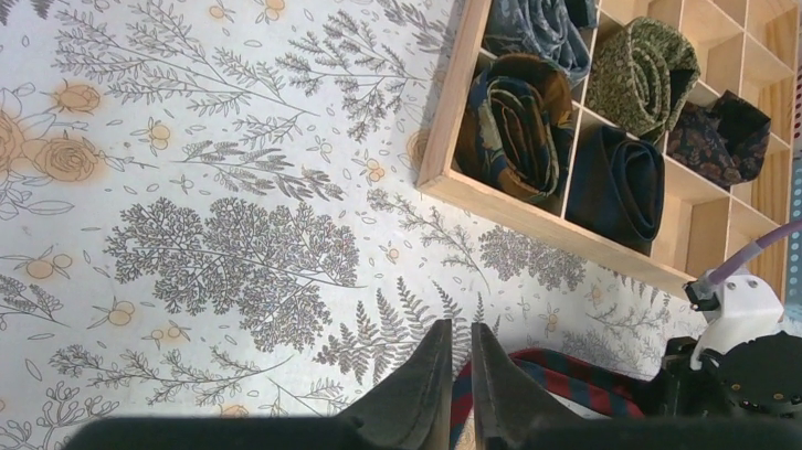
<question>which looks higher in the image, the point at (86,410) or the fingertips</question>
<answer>In the image, the fingertips appear higher than the point at (86,410).</answer>
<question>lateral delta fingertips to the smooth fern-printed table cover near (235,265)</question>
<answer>Around 156 mm left.</answer>
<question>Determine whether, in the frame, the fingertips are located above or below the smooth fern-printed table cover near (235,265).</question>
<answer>The fingertips appear below the smooth fern-printed table cover near (235,265) in the frame.</answer>
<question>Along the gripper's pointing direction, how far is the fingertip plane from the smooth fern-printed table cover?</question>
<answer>126 mm forward.</answer>
